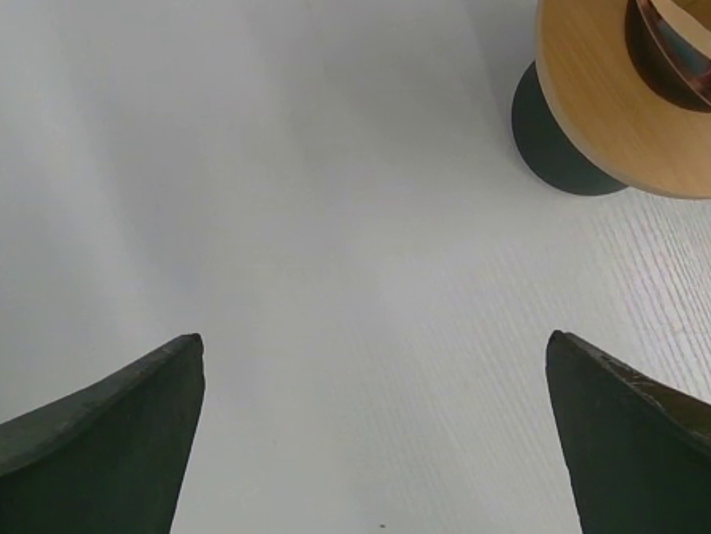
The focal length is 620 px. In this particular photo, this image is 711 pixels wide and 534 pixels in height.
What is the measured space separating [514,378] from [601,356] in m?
0.243

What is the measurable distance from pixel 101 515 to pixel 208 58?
1.044 feet

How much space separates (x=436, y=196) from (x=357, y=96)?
0.074 m

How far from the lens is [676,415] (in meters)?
0.091

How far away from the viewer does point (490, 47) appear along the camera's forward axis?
1.173 feet

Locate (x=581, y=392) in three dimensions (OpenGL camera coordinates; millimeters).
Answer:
(46, -26, -124)

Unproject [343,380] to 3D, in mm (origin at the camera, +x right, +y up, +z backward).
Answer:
(-7, -66, -365)

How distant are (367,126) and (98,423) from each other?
29.0 cm

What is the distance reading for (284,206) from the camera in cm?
36.5

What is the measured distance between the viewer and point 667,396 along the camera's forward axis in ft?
0.330

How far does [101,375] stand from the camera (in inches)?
14.67

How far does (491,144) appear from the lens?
1.175ft

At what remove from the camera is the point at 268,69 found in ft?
1.199

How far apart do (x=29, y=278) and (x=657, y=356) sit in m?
0.372

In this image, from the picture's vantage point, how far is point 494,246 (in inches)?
14.12

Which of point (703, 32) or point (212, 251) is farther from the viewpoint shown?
point (212, 251)

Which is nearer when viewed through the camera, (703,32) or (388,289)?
(703,32)

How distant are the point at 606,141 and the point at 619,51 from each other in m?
0.032

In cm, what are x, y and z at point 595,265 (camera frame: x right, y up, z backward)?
(13.9, 0.1, -35.5)

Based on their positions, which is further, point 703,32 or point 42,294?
point 42,294

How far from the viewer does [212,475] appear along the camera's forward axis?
37.0cm
